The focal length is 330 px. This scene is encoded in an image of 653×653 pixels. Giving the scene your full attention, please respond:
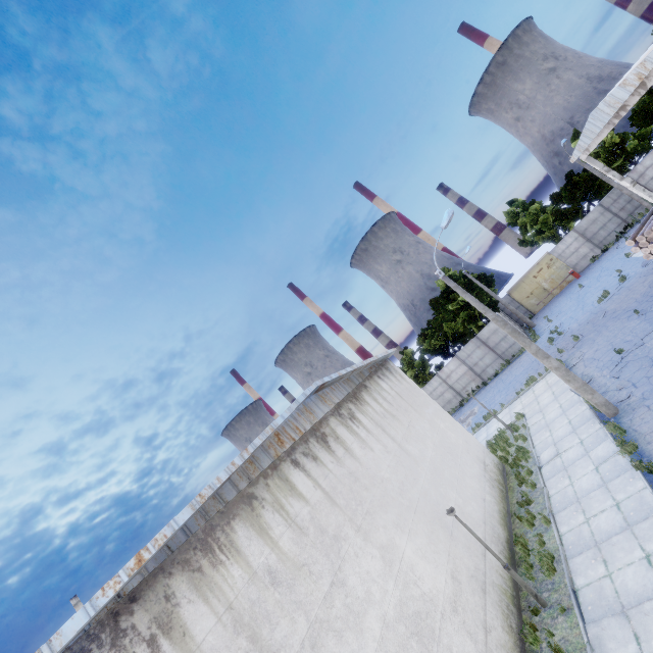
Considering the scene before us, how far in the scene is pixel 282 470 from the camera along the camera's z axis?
8398mm

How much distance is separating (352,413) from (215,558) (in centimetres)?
697

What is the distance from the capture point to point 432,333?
3694 centimetres

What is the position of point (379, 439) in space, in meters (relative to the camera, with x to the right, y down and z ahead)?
(1.93, 4.14, 11.98)

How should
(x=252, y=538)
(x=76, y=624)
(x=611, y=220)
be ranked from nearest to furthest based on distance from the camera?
(x=76, y=624)
(x=252, y=538)
(x=611, y=220)

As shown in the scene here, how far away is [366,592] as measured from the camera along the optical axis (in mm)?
7246

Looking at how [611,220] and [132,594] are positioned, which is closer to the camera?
[132,594]

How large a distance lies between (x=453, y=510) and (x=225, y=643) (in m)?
7.24

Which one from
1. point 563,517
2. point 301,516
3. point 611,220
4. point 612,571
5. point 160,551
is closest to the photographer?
point 160,551

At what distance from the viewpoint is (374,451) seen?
11281 mm

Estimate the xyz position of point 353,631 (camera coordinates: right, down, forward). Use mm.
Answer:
(536, 6038, 6473)

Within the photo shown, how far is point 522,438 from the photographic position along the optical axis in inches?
667

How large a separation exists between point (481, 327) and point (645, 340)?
63.8ft

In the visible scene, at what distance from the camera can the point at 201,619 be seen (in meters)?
5.27

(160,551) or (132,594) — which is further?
(160,551)

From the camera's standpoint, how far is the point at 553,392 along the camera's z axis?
18.6 m

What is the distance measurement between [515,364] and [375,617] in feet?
87.3

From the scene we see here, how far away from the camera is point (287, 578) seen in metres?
6.50

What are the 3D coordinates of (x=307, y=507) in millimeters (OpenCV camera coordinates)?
(-463, 4442, 8008)

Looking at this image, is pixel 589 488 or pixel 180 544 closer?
pixel 180 544

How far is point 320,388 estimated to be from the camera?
11.8m

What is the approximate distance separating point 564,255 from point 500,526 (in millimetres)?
32989

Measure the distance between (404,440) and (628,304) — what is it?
17205mm
